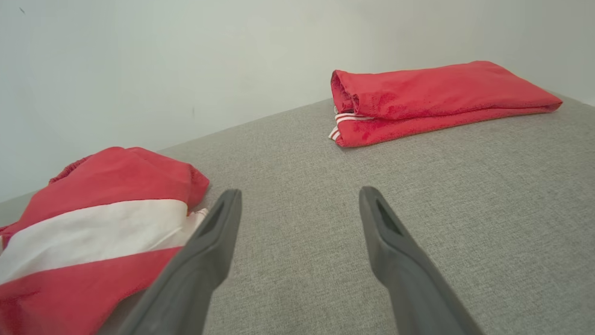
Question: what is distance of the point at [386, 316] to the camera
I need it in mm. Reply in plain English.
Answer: About 152 mm.

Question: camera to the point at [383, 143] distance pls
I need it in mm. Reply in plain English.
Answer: Approximately 284 mm.

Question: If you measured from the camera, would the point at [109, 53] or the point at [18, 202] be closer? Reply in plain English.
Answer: The point at [18, 202] is closer to the camera.

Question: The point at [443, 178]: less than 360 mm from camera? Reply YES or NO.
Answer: YES.

